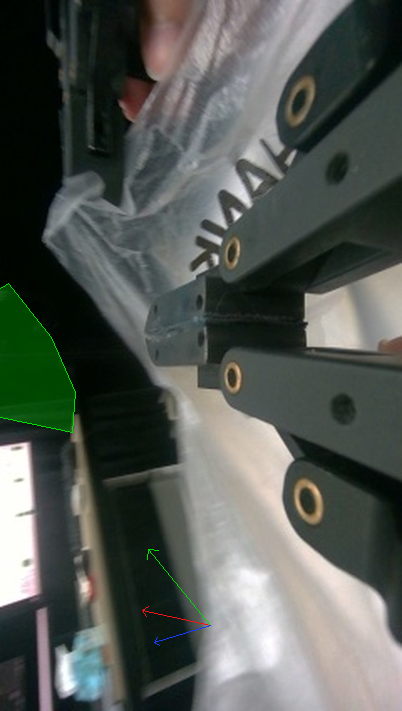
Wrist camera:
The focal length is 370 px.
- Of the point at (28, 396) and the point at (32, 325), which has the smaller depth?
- the point at (32, 325)
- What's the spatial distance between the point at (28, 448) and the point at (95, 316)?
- around 0.64 metres
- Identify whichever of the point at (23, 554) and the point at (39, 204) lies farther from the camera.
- the point at (23, 554)
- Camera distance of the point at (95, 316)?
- around 1.43 metres
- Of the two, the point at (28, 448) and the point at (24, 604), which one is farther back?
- the point at (28, 448)
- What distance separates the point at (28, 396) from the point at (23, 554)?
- around 0.61 metres
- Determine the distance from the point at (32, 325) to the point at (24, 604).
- around 0.97 metres
